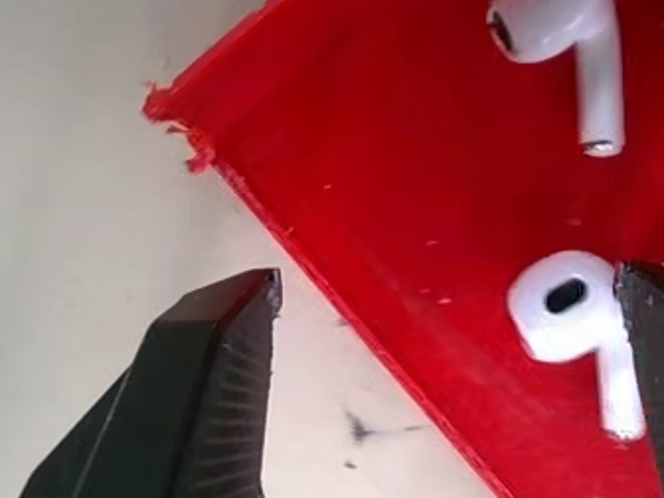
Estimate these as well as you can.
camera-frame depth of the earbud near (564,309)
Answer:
0.122m
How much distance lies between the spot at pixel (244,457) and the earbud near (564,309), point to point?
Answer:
0.060m
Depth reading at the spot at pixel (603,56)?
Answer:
0.120m
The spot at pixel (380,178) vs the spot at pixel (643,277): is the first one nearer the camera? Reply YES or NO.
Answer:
NO
